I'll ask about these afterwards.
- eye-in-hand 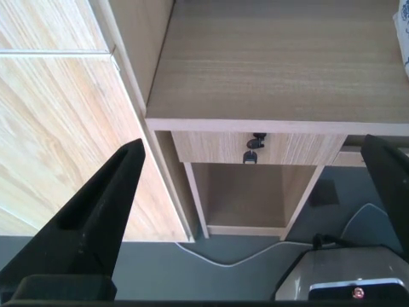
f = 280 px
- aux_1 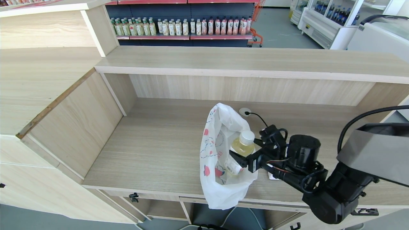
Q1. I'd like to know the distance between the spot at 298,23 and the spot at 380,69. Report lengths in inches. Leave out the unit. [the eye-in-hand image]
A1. 7.0

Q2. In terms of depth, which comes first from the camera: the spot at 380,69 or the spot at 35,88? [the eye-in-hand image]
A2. spot at 35,88

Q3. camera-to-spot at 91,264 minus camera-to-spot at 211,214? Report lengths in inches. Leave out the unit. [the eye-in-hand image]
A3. -33.6

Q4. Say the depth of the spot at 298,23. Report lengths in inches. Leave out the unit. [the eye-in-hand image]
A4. 20.9

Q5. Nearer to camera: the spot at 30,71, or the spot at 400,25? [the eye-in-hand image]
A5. spot at 30,71

